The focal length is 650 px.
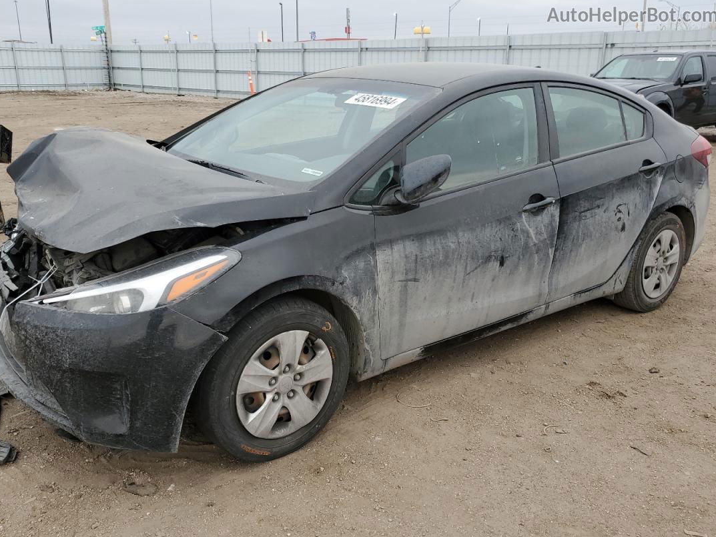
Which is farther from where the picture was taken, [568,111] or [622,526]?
[568,111]

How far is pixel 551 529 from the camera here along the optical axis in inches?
101

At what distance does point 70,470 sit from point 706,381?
11.1 ft

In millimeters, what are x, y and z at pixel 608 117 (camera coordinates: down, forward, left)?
(-962, 4236, -1593)

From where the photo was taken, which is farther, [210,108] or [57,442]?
[210,108]

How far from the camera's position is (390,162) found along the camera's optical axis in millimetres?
3072

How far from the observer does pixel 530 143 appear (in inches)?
145

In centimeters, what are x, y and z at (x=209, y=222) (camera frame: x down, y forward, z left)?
(-18, 255, 58)

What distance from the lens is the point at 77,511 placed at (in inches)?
100

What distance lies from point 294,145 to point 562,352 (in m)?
2.09

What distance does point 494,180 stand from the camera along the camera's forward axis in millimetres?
3467

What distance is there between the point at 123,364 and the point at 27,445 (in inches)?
37.8

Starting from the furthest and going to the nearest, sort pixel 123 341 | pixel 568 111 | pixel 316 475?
pixel 568 111 → pixel 316 475 → pixel 123 341

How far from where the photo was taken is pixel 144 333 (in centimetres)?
238

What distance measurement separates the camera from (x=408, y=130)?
314 cm

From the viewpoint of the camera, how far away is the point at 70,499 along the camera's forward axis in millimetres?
2604

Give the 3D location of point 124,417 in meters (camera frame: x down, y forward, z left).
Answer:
(0.58, 2.48, 0.90)

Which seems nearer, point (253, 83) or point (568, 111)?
point (568, 111)

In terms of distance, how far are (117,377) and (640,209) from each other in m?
3.37

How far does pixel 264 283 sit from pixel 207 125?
184cm

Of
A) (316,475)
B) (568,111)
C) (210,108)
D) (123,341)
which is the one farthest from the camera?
(210,108)

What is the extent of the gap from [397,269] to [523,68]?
163 cm

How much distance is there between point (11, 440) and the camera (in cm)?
297
